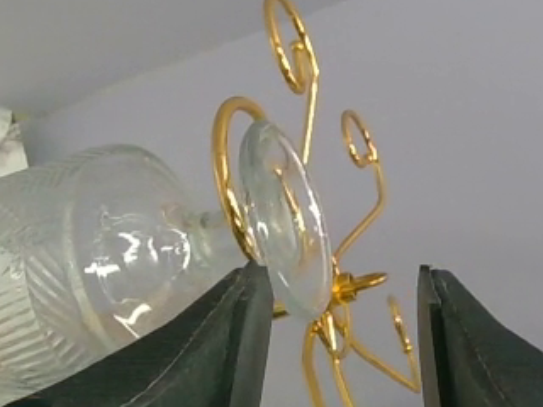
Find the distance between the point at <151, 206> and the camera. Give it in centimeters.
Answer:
19.1
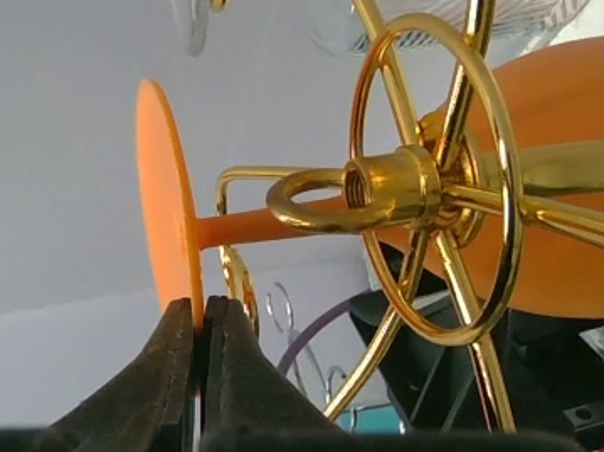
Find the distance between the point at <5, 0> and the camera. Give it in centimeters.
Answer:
41.2
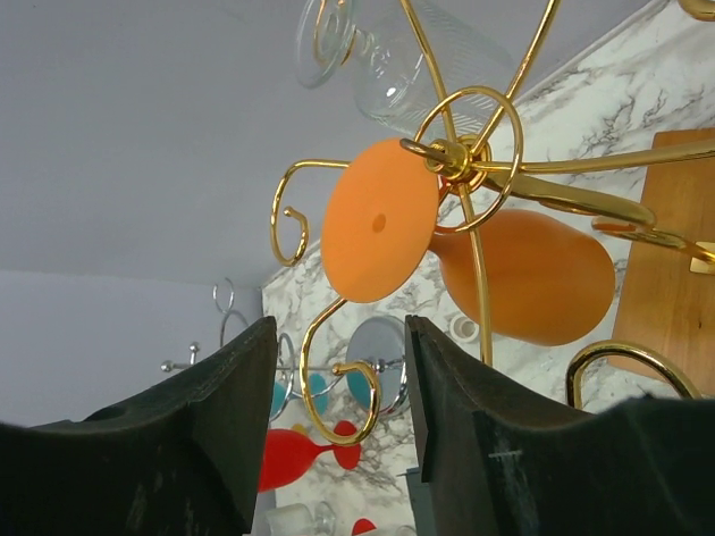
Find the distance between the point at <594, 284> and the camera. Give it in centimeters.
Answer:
25.9
